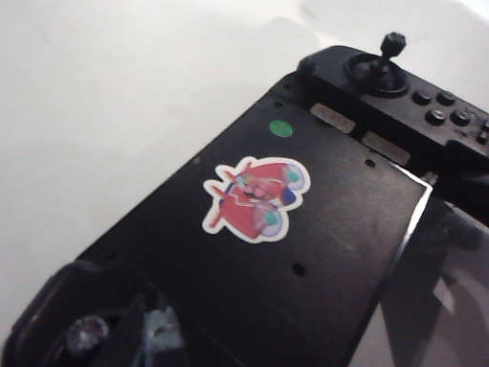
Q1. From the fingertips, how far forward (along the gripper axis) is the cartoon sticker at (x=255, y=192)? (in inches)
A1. 2.6 inches along the approach axis.

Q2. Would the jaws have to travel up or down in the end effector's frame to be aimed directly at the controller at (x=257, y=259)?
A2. In the gripper's own frame, pointing straight at the controller at (x=257, y=259) requires the gripper to move down.

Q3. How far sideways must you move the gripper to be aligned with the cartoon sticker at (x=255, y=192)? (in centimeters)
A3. 3.3 centimeters right to line up with the cartoon sticker at (x=255, y=192).

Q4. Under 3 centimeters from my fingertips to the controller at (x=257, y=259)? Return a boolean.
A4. false

